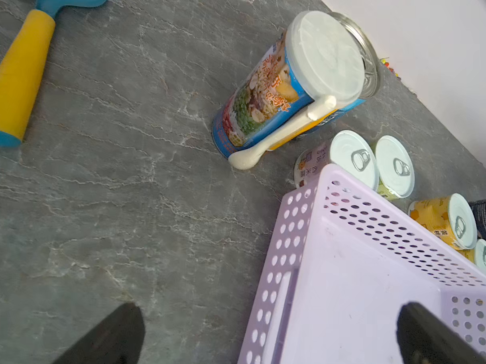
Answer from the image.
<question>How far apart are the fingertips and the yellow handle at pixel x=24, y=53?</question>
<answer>238 mm</answer>
